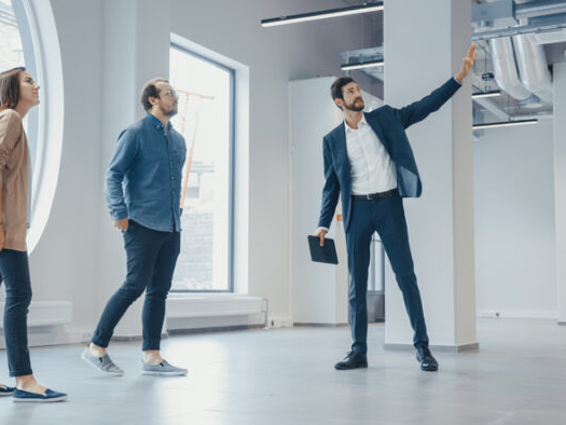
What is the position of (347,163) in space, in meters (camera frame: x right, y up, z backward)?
(0.34, 0.25, -4.00)

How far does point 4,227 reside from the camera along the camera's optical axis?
286cm

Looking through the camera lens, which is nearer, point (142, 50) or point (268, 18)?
point (142, 50)

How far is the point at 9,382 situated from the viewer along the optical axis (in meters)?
3.45

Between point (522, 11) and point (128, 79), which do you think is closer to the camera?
point (128, 79)

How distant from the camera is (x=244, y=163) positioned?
8542mm

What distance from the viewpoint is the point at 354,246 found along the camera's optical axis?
395cm

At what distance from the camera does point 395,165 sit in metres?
4.01

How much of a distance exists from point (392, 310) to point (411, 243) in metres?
0.43

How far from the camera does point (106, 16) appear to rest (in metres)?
6.53

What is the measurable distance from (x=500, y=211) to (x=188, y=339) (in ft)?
27.7

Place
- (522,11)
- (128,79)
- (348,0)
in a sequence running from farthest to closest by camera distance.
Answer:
(348,0) → (522,11) → (128,79)

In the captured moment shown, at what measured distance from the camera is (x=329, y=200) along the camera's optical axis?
13.6ft

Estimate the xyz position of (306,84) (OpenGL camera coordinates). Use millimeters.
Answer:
(283, 1523, -9202)

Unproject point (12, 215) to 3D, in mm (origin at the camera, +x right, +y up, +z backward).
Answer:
(-1006, -10, -2877)

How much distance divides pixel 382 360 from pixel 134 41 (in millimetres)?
3565

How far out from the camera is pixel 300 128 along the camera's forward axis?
9186 mm

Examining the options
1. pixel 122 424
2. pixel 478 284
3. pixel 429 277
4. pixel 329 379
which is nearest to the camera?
pixel 122 424

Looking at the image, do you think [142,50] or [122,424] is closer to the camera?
[122,424]

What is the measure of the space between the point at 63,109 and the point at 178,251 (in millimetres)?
2722

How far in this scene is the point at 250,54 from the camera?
8.66m

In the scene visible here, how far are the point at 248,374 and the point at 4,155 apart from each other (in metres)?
1.50

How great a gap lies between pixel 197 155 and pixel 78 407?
18.4ft
